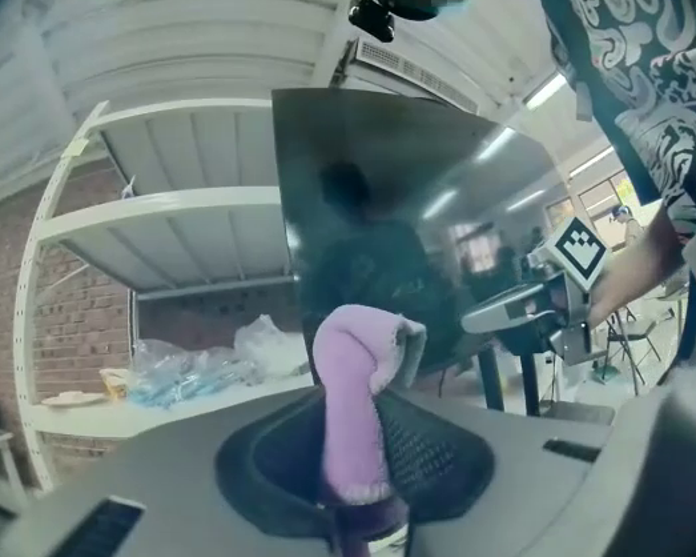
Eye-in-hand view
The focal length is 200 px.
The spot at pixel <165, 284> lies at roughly 74.5cm from the camera.
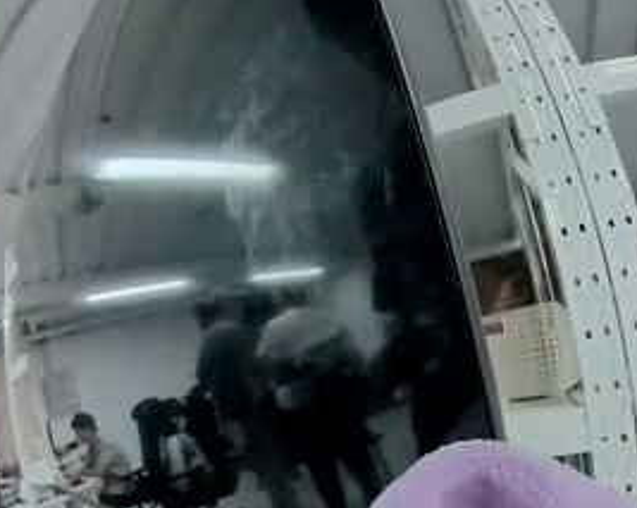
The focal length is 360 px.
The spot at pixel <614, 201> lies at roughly 36.3cm from the camera.
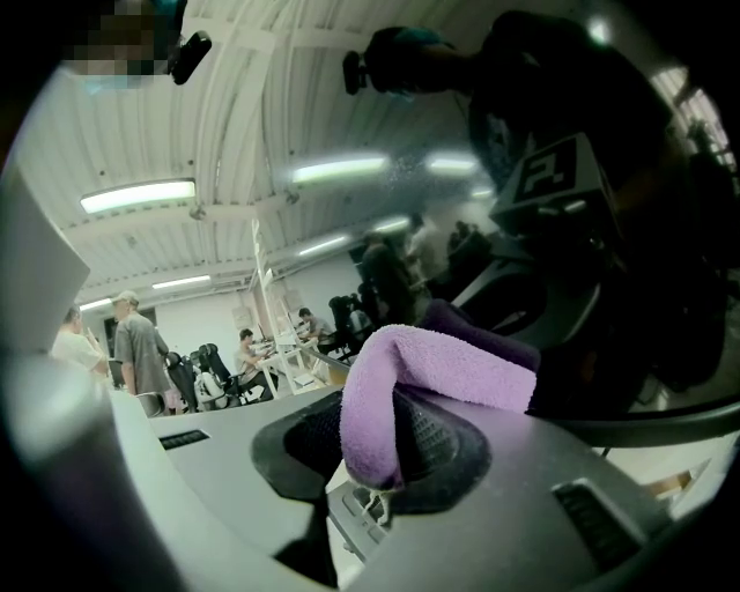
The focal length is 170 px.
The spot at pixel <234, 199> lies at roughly 197.4cm from the camera.
